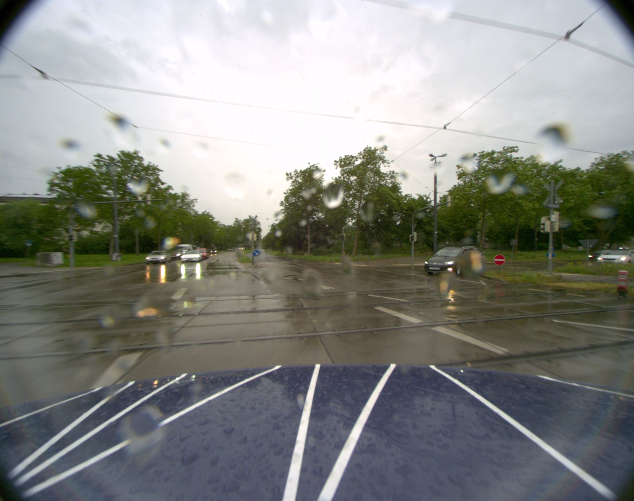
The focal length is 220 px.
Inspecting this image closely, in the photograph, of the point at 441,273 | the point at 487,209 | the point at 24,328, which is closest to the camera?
the point at 24,328

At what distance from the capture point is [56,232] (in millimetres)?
34930

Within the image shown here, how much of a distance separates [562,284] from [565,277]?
437 centimetres

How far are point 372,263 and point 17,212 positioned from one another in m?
49.7

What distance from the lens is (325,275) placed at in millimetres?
13980

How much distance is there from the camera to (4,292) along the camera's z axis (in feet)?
27.8

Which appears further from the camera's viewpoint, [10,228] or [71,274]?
[10,228]

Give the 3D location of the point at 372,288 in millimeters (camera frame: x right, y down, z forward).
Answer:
(2247, 1482, 9286)

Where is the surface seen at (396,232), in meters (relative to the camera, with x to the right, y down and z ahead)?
(12.88, -3.37, 36.62)

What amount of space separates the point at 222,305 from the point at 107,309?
3130 mm

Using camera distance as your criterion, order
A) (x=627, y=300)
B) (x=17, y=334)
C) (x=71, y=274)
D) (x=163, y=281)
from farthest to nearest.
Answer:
(x=71, y=274)
(x=163, y=281)
(x=627, y=300)
(x=17, y=334)

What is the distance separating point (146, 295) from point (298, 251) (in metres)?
38.7

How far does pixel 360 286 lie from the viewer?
32.2 feet

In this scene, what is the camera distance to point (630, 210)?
3471cm

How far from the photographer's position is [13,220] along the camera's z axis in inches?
1275

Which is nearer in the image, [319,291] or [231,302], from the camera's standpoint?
[231,302]

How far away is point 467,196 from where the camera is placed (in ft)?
85.9

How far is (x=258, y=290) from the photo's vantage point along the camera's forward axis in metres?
8.53

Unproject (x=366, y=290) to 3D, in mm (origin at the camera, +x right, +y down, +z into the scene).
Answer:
(1884, 1474, 8669)

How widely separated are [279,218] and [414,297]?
44456mm

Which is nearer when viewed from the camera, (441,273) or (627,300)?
(627,300)

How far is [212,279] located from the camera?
11.3 metres

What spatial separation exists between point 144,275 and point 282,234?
33416 mm
